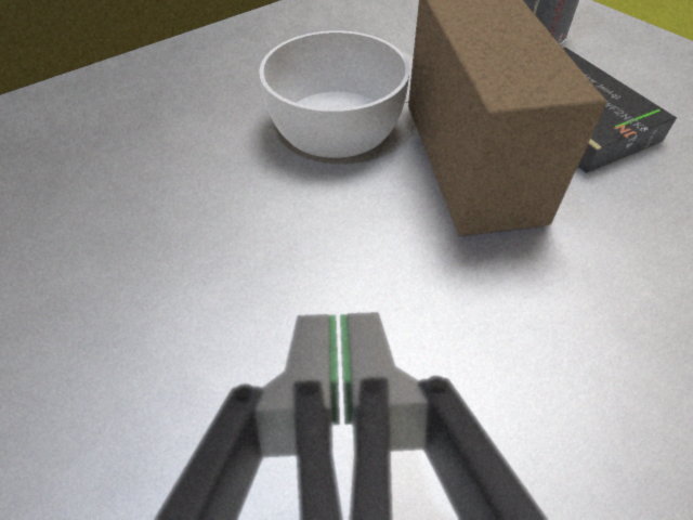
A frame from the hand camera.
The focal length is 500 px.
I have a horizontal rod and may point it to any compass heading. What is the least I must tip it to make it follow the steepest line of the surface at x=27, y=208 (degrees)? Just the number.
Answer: 0
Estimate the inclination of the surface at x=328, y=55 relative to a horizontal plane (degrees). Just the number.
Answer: 83
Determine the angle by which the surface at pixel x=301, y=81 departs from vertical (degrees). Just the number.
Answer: 20
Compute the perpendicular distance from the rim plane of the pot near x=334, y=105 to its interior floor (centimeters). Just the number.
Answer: 4.3
